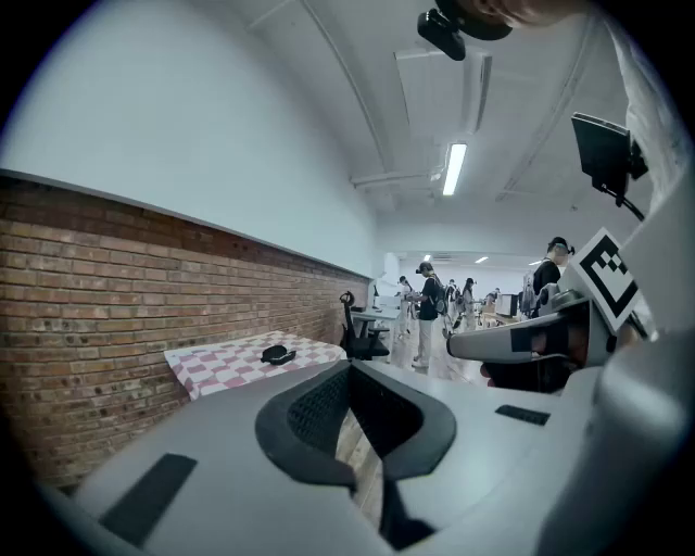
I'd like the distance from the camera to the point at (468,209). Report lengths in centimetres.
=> about 302 cm
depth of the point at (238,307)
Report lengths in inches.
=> about 38 in
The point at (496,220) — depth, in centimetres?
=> about 274 cm
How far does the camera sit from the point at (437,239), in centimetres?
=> about 331 cm
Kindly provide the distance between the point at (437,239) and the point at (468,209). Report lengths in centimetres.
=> about 105 cm
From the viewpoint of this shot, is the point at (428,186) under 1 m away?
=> no
